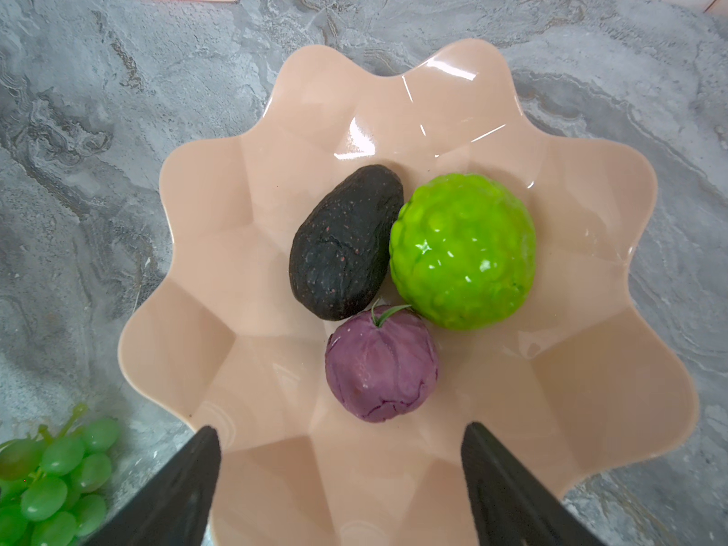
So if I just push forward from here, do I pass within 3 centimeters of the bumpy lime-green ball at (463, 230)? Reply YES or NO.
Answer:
NO.
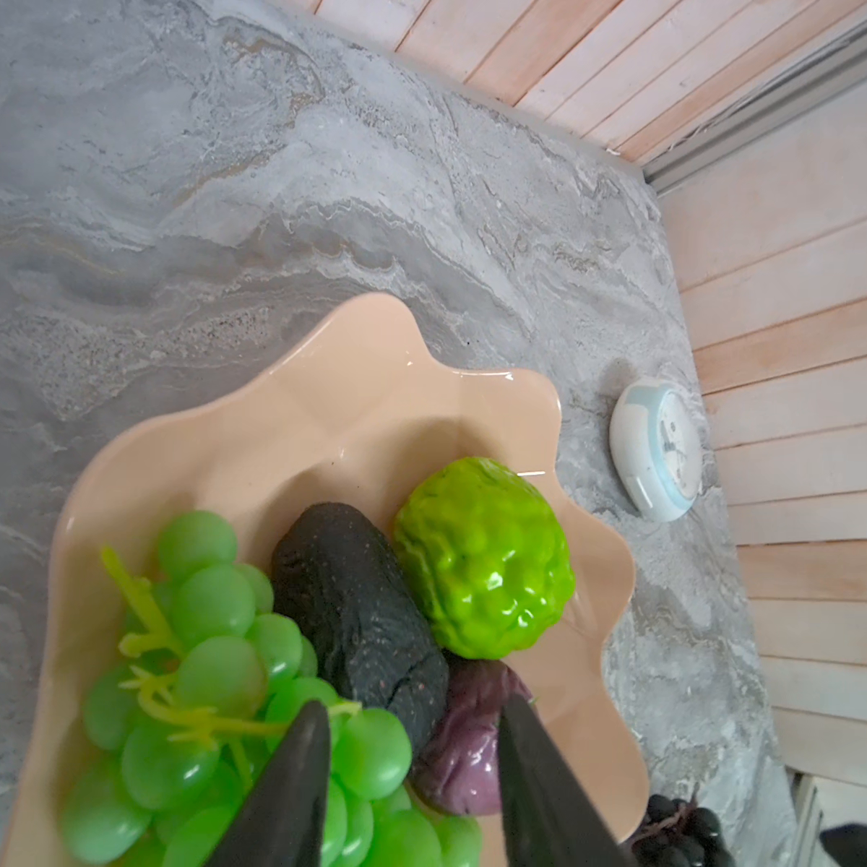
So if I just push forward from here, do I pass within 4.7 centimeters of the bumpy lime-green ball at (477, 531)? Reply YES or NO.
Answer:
YES.
